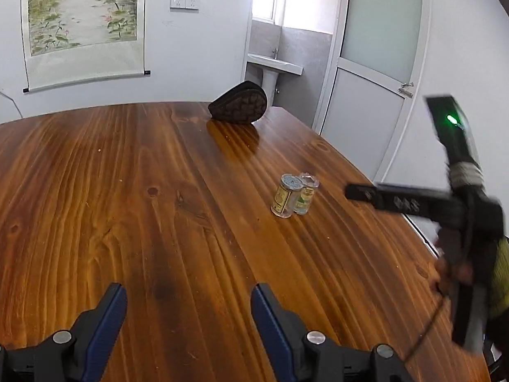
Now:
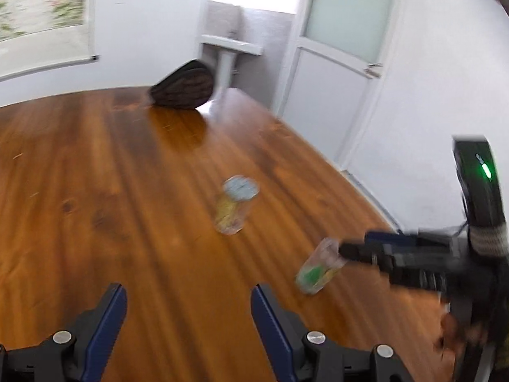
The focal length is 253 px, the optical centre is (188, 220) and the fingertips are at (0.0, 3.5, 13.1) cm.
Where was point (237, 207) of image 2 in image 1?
[290, 196]
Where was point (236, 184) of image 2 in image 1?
[289, 179]
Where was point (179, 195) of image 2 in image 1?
[242, 189]
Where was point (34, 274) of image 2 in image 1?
[127, 238]
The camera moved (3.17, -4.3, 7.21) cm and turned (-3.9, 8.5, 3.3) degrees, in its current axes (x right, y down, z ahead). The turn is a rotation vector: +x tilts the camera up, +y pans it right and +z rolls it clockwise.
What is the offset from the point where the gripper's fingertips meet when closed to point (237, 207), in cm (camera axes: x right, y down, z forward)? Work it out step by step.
Match in image 1: (290, 196)
Lens distortion: small
Corrected for the turn = (290, 196) rotated by (3.9, -8.5, -3.3) degrees = (247, 175)
Parallax in y = 175 - 207 = -32 px
Pixels from centre = 175 - 220 = -45 px
Depth = (focal length * move down - pixels from centre * move ahead) / parallax = (253 * (-4.3) - (-45) * 7.21) / (-32) = (-1087.9 - (-324.45)) / (-32) = -763.45 / (-32) = 23.9 cm
Right of the camera = (x - centre x) * depth / focal length = (237 - 188) * 23.9 / 253 = 4.6 cm
Down from the camera = (y - centre y) * depth / focal length = (207 - 220) * 23.9 / 253 = -1.2 cm
Offset = (right, down, depth) - fingertips = (4.6, -1.2, 23.9) - (0.0, 3.5, 13.1) = (4.6, -4.7, 10.8) cm
Would closing now pinch that exact spot? no
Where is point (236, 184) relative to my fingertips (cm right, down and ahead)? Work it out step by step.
Match in image 1: (289, 179)
Lens distortion: too large to triangulate
Estimated depth ≈ 23.9 cm
Right of the camera = (x - centre x) * depth / focal length = (236 - 188) * 23.9 / 253 = 4.5 cm
Down from the camera = (y - centre y) * depth / focal length = (184 - 220) * 23.9 / 253 = -3.4 cm
Offset = (right, down, depth) - fingertips = (4.5, -3.4, 23.9) - (0.0, 3.5, 13.1) = (4.5, -6.9, 10.8) cm
Would closing now pinch that exact spot? no
